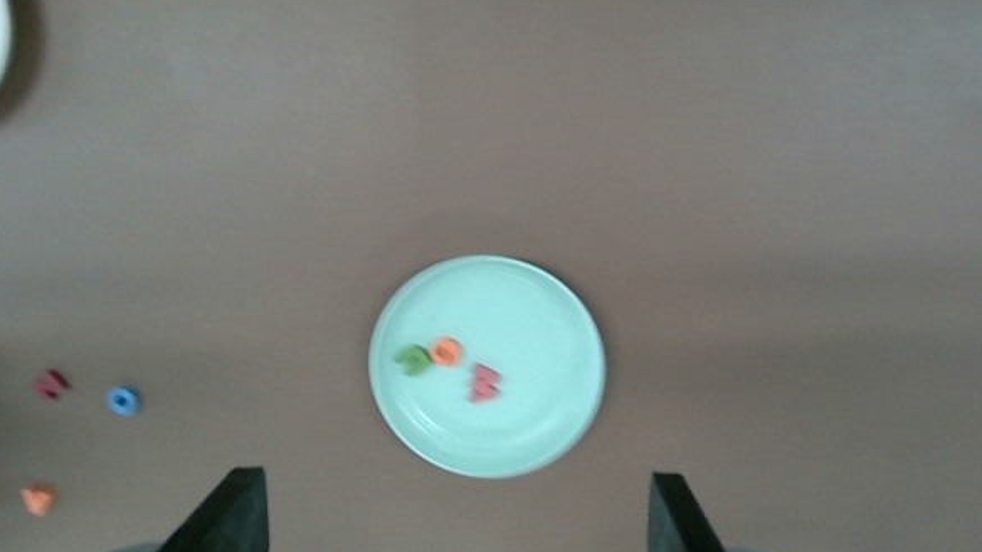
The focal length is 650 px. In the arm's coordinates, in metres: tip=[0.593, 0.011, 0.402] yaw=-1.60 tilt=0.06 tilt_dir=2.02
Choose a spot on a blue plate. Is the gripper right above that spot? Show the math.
Blue plate: at (493, 414)
Spot straight below the gripper: (512, 257)
Gap right in the image ~ -0.019 m
Gap up in the image ~ -0.147 m
Image right, in the arm's axes = (cos(yaw), sin(yaw)) = (cos(-1.60), sin(-1.60)) = (-0.029, -1.000)
Image up, in the arm's axes = (-sin(yaw), cos(yaw)) = (1.000, -0.029)
Move = gap right * image right + gap up * image up = -0.019 * (-0.029, -1.000) + (-0.147) * (1.000, -0.029) = (-0.146, 0.023) m
Goal = tip + move = (0.593, 0.011) + (-0.146, 0.023) = (0.447, 0.034) m
Length of the move = sqrt((-0.146)**2 + 0.023**2) = 0.148 m
Lined up (within 0.02 m)? 0.148 >= 0.02, so no
